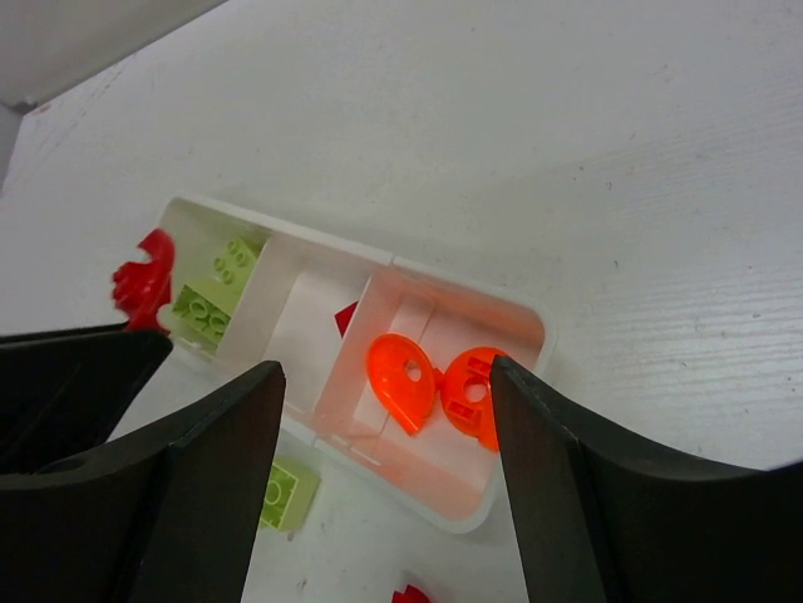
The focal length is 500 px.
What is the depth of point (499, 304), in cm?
22.0
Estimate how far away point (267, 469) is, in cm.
13.1
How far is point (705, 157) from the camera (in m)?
0.242
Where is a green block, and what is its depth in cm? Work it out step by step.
Pixel: (291, 483)
Endpoints: (282, 530), (298, 463)
Apparent span = sqrt((298 - 282)**2 + (530 - 463)**2) = 69 px
True span ~ 3.7 cm
Depth = focal length * true span / apparent span = 500 * 3.7 / 69 = 26.8 cm
